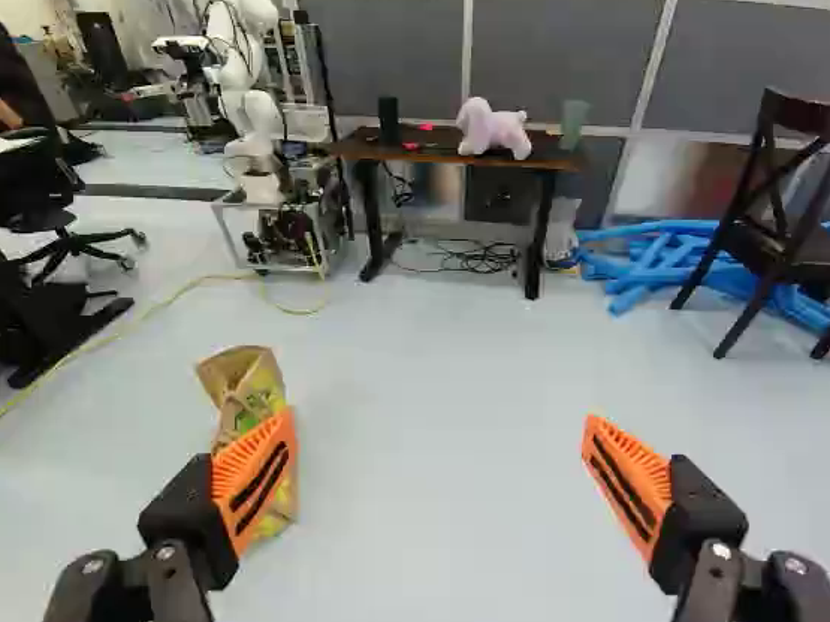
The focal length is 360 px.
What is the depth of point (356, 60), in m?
1.764
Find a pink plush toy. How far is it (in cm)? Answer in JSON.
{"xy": [488, 127], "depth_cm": 134.5}
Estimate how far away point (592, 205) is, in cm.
201.1
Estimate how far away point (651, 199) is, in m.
1.939
